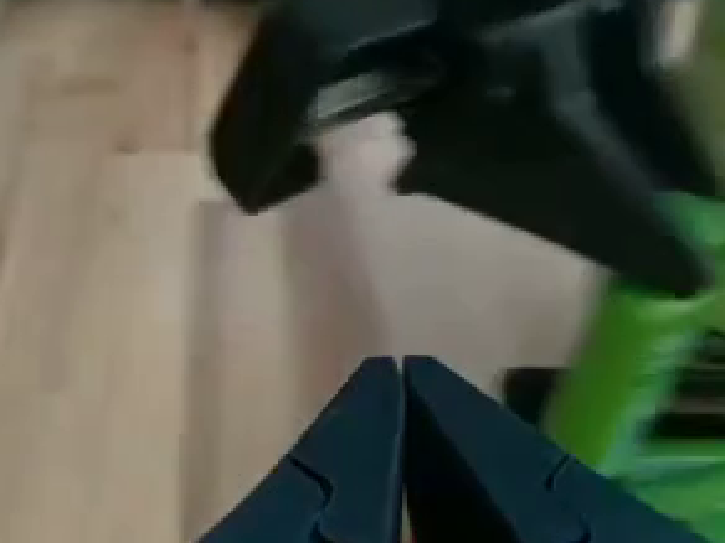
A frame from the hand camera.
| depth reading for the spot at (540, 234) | 201 mm |
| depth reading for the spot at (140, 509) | 297 mm |
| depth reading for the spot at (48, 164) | 421 mm |
